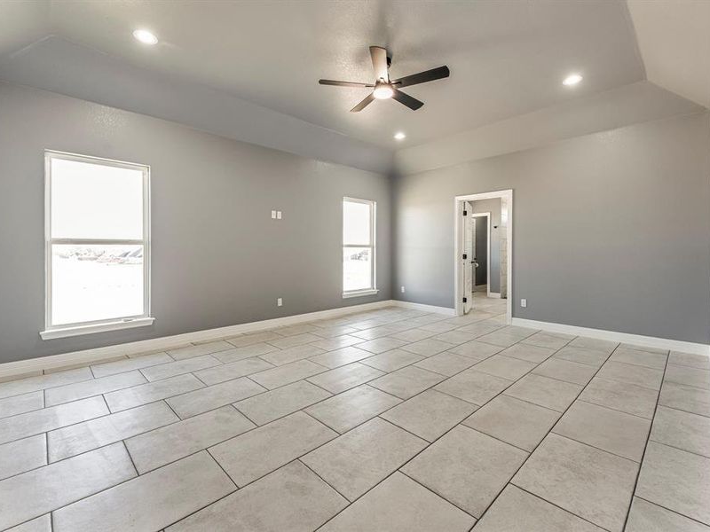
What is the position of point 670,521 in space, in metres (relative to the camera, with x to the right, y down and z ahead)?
(1.39, 1.13, 1.48)

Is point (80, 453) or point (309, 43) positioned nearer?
point (80, 453)

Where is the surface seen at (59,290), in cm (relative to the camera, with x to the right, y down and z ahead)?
(-312, 26, 345)

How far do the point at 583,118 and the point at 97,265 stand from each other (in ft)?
20.2

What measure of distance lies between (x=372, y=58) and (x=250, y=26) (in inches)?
41.7

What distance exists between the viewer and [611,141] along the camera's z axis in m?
4.35

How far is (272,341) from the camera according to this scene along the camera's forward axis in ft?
14.3

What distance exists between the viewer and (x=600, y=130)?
440 centimetres

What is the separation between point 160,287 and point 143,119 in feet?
6.60

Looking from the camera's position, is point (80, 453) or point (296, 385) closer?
point (80, 453)

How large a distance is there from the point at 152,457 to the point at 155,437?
23cm

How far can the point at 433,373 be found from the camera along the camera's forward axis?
324cm

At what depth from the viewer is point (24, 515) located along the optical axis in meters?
1.48

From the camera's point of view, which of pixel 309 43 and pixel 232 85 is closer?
pixel 309 43

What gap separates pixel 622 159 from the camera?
4.29 meters

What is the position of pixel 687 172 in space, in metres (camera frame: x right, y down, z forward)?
(3.82, -1.08, 3.87)

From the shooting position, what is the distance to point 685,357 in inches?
147

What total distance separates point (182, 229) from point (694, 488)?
4.94 meters

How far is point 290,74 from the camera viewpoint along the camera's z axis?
3500 millimetres

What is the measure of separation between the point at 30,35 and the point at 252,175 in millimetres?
2517

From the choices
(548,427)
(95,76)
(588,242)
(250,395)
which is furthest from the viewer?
(588,242)

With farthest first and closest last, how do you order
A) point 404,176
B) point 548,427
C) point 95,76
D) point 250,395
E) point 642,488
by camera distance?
point 404,176 → point 95,76 → point 250,395 → point 548,427 → point 642,488

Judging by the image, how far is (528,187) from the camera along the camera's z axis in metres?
5.13
